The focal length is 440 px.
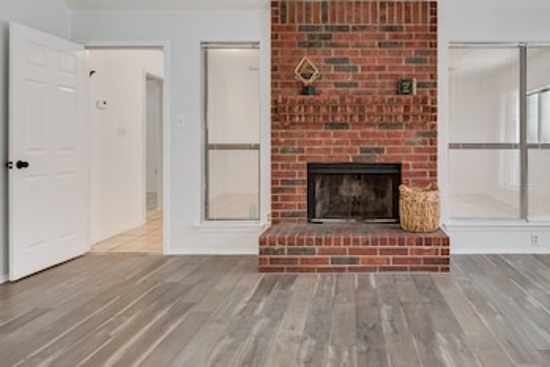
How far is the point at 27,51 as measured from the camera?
156 inches

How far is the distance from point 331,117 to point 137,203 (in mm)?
3091

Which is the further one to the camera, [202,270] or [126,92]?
[126,92]

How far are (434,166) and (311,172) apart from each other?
1.22 m

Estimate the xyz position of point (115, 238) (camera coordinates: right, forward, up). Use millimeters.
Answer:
(-1759, 5541, -582)

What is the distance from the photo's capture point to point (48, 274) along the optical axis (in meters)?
4.25

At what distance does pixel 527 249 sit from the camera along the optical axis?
411cm

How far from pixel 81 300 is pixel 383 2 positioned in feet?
11.6

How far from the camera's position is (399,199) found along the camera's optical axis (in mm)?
4125

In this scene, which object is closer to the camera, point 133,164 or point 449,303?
point 449,303

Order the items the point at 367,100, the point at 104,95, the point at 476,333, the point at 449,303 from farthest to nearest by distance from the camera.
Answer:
the point at 104,95
the point at 367,100
the point at 449,303
the point at 476,333

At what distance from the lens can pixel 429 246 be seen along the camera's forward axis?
371 centimetres

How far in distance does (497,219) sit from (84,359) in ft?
12.0

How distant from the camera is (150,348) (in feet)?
8.82

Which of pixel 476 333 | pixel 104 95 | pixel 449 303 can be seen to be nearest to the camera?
pixel 476 333

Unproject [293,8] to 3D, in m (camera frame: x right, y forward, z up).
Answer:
(0.20, 4.14, 1.73)

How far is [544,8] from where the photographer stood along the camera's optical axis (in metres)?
3.81

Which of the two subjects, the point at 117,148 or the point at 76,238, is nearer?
the point at 76,238

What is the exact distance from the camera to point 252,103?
451cm

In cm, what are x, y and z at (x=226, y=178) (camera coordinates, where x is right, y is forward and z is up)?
(-46, 466, 8)

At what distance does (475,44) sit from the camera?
4.04 meters

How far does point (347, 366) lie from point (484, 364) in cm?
69

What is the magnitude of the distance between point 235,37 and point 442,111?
2.21m
